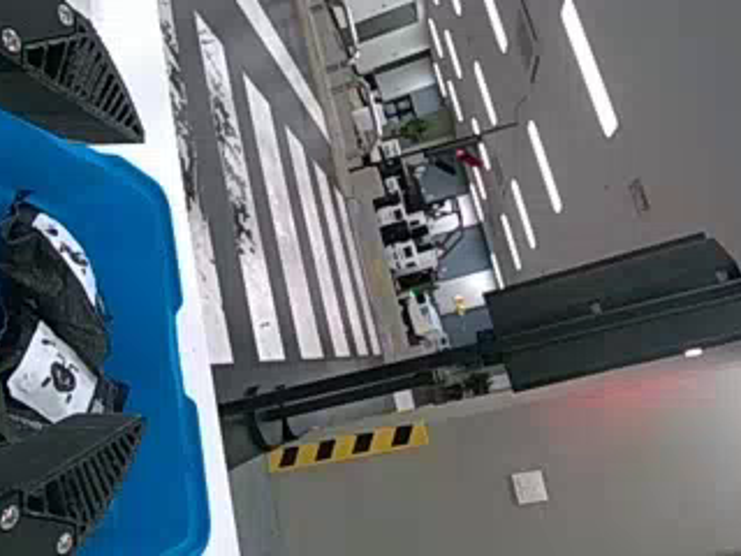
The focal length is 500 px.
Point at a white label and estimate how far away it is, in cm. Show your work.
Location: (52, 381)
Opposite edges: (36, 409), (72, 352)
Size in pixels = √((72 - 36)² + (409 - 352)²) = 67 px
Actual size ≈ 4.4 cm
Depth = focal length · actual size / size in pixels = 500 · 4.4 / 67 = 32.8 cm
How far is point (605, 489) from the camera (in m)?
2.07
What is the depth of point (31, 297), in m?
0.34
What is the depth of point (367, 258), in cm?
751.1
